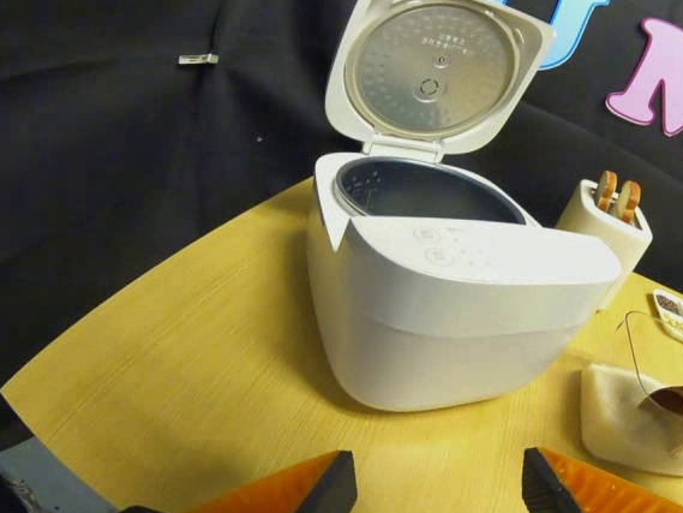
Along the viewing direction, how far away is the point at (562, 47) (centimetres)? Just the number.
56.6

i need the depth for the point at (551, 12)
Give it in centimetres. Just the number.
53.6

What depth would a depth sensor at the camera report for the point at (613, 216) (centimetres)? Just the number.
46.5

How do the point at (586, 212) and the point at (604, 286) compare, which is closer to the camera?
point at (604, 286)

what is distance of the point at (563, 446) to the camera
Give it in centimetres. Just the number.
28.3

